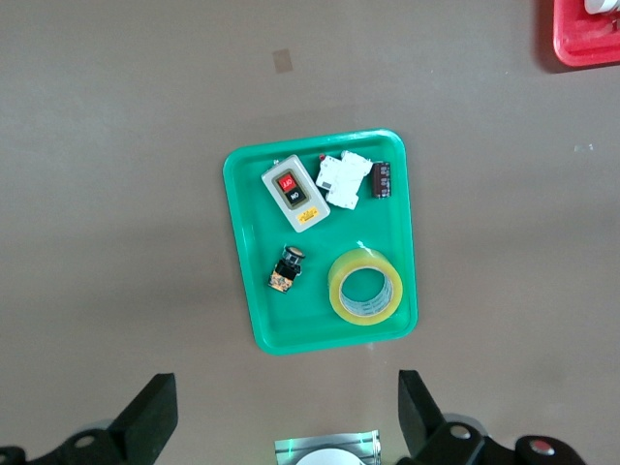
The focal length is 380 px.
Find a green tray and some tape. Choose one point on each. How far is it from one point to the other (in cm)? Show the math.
Green tray: pixel (294, 322), depth ≈ 62.2 cm
Tape: pixel (375, 310), depth ≈ 58.2 cm
Offset across the image ≈ 13.1 cm
Depth offset = 62.2 − 58.2 = 4.0 cm
Straight-line distance = √(offset across the image² + depth offset²) = √(13.1² + 4.0²) = 13.7 cm
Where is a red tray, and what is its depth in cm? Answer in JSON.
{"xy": [586, 39], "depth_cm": 53.3}
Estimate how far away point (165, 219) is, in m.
0.57
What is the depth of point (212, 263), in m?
0.59
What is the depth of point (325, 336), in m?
0.61
